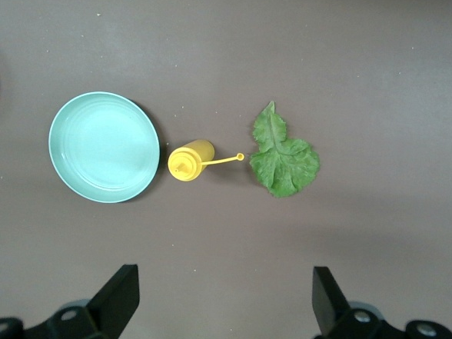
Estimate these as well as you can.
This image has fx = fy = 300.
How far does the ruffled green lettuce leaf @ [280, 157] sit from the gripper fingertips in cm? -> 38.2 cm
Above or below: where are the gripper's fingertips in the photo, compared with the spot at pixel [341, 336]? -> above
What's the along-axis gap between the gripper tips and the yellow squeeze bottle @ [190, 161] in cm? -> 23.8 cm
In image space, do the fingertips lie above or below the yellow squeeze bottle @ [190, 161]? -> below
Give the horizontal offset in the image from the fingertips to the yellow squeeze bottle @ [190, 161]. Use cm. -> left 6.3 cm
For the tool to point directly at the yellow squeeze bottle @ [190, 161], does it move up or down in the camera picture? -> up
